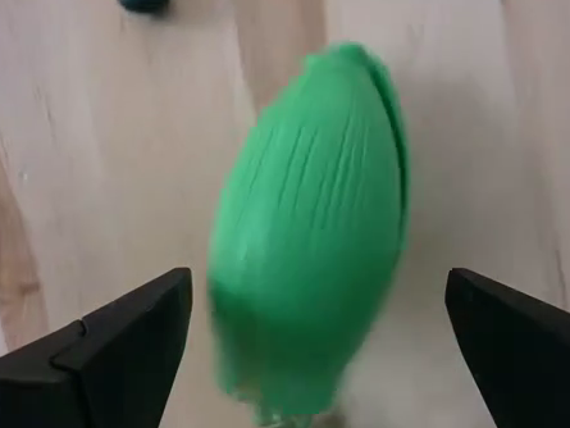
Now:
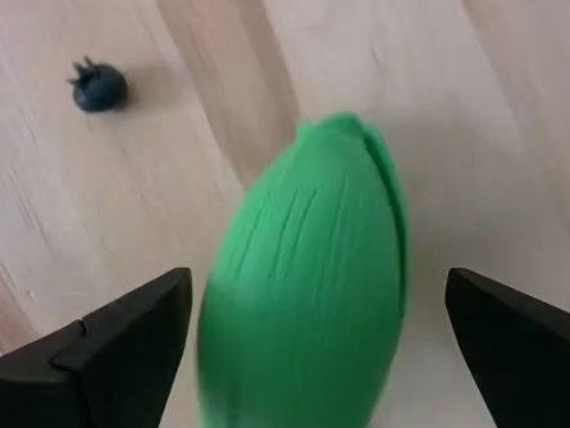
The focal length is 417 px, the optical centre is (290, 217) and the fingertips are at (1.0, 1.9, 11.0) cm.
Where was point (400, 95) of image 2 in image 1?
[425, 65]
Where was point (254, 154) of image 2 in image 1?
[273, 89]
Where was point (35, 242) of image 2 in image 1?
[40, 125]
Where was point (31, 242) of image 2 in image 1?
[36, 125]
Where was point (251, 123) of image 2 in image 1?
[279, 59]
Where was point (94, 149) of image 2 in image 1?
[121, 49]
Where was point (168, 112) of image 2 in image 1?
[203, 31]
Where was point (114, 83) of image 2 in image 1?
out of view
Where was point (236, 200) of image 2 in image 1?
[247, 131]
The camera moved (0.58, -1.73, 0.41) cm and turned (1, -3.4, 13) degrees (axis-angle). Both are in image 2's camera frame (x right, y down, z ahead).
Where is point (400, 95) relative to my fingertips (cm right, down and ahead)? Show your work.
Same point in image 1: (425, 65)
Lens distortion: small
Without the rotation = (425, 65) rotated by (-1, 3.4, -13) degrees = (414, 41)
Disparity in y = 41 - 95 = -54 px
Pixels from centre = 41 - 217 = -176 px
Depth = (focal length * move down - pixels from centre * move ahead) / disparity = (417 * (-1.73) - (-176) * 0.41) / (-54) = (-721.41 - (-72.16)) / (-54) = -649.25 / (-54) = 12.0 cm
Right of the camera = (x - centre x) * depth / focal length = (400 - 290) * 12.0 / 417 = 3.2 cm
Down from the camera = (y - centre y) * depth / focal length = (95 - 217) * 12.0 / 417 = -3.5 cm
Offset = (right, down, depth) - fingertips = (3.2, -3.5, 12.0) - (1.0, 1.9, 11.0) = (2.2, -5.4, 1.0) cm
Would the fingertips close on that exact spot? no
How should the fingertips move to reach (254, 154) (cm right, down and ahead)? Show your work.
Same point in image 1: (273, 89)
Lens distortion: small
Without the rotation = (273, 89) rotated by (-1, 3.4, -13) degrees = (270, 101)
Disparity in y = 101 - 154 = -53 px
Pixels from centre = 101 - 217 = -116 px
Depth = (focal length * move down - pixels from centre * move ahead) / disparity = (417 * (-1.73) - (-116) * 0.41) / (-53) = (-721.41 - (-47.56)) / (-53) = -673.85 / (-53) = 12.7 cm
Right of the camera = (x - centre x) * depth / focal length = (254 - 290) * 12.7 / 417 = -1.1 cm
Down from the camera = (y - centre y) * depth / focal length = (154 - 217) * 12.7 / 417 = -1.9 cm
Offset = (right, down, depth) - fingertips = (-1.1, -1.9, 12.7) - (1.0, 1.9, 11.0) = (-2.1, -3.8, 1.7) cm
Would the fingertips close on that exact spot? no
